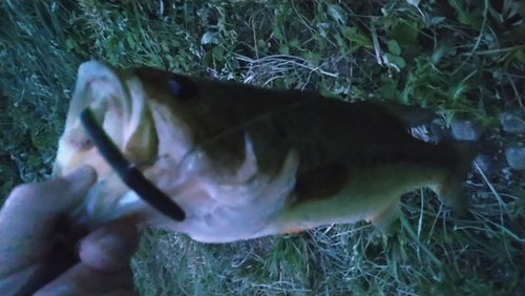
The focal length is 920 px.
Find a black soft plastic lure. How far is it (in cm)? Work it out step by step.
Pixel: (129, 169)
Endpoints: (80, 113), (177, 220)
Size in pixels = sqrt((177 - 80)**2 + (220 - 113)**2) = 144 px
True size ~ 10.1 cm
Depth = focal length * true size / size in pixels = 920 * 10.1 / 144 = 64.5 cm
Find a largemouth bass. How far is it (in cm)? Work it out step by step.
Pixel: (250, 155)
Endpoints: (61, 136), (464, 177)
Size in pixels = sqrt((464 - 61)**2 + (177 - 136)**2) = 405 px
True size ~ 31.1 cm
Depth = focal length * true size / size in pixels = 920 * 31.1 / 405 = 70.6 cm
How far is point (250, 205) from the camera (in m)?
0.696
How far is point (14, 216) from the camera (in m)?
0.645
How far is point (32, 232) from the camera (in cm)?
63.6
